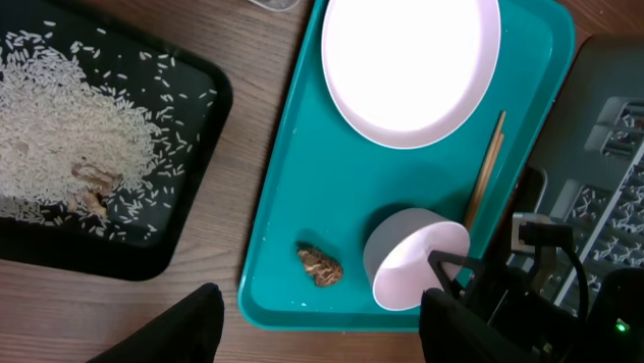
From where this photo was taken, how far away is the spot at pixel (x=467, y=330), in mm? 67
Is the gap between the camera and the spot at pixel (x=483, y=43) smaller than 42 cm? yes
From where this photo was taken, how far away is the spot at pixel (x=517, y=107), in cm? 38.6
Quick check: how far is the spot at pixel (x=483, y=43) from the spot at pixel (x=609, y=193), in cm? 20.3
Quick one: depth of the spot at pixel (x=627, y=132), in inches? 13.1
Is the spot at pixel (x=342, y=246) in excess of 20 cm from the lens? yes
